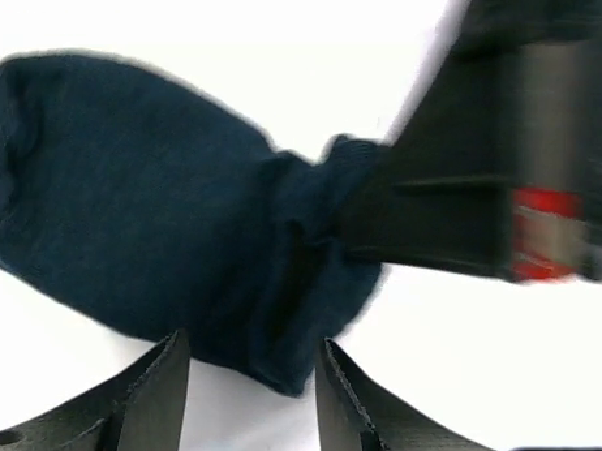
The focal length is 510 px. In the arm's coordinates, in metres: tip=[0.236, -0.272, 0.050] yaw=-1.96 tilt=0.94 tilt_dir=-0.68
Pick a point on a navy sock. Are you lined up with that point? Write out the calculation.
Navy sock: pixel (119, 192)
Spot straight below the gripper: (221, 337)
Offset right in the image ~ -0.036 m
Offset up in the image ~ 0.048 m
Image right, in the arm's axes = (cos(yaw), sin(yaw)) = (cos(-1.96), sin(-1.96)) = (-0.379, -0.925)
Image up, in the arm's axes = (-sin(yaw), cos(yaw)) = (0.925, -0.379)
Move = offset right * image right + offset up * image up = -0.036 * (-0.379, -0.925) + 0.048 * (0.925, -0.379) = (0.058, 0.015) m
New position = tip + move = (0.236, -0.272) + (0.058, 0.015) = (0.294, -0.257) m
Distance to move = sqrt(0.058**2 + 0.015**2) = 0.060 m
Lined up (within 0.02 m)? 0.060 >= 0.02, so no
